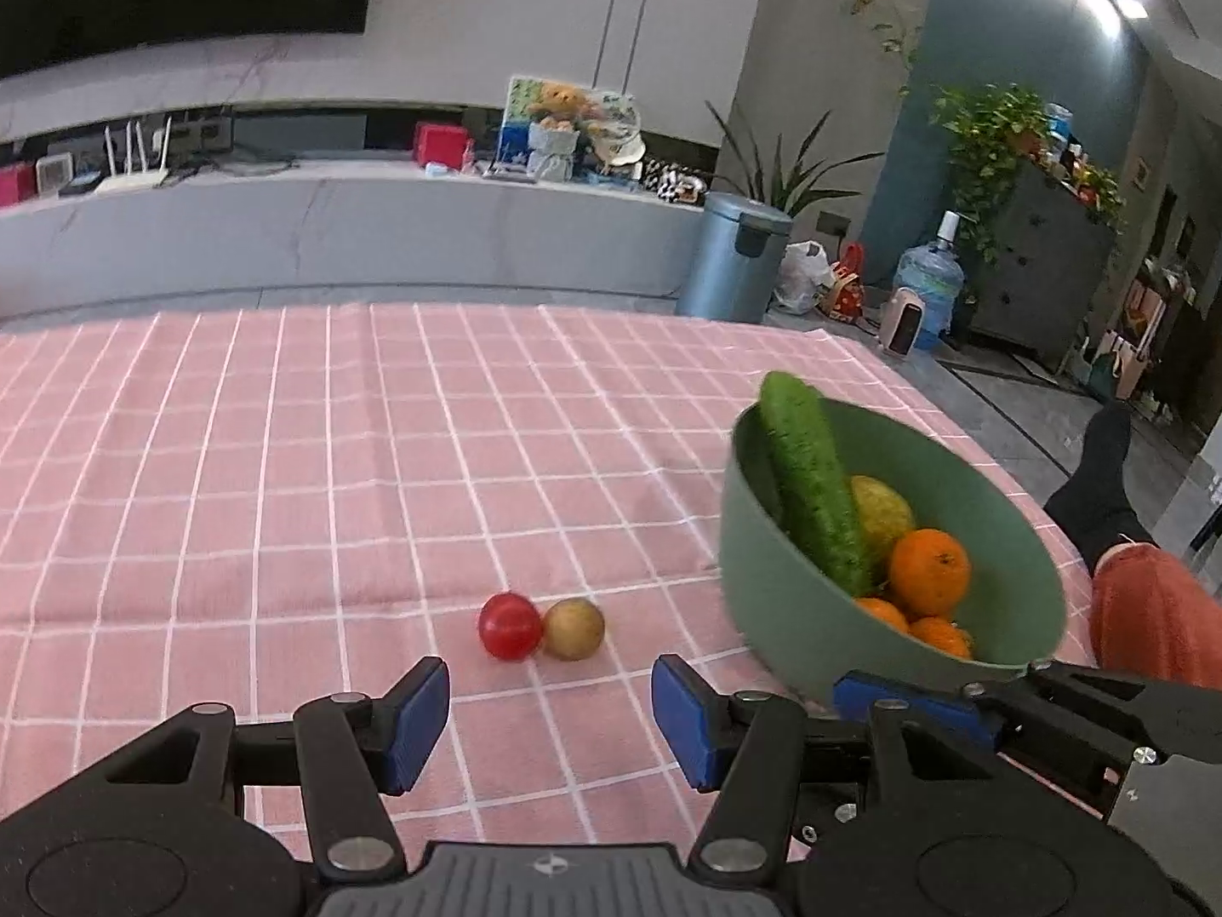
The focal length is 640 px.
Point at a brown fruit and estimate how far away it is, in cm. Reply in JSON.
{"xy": [574, 627], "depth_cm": 25.4}
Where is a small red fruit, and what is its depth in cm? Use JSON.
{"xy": [511, 625], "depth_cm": 25.0}
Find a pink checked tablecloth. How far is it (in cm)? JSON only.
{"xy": [207, 504], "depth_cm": 29.4}
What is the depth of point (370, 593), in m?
0.272
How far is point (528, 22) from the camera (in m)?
1.371
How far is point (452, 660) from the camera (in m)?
0.253
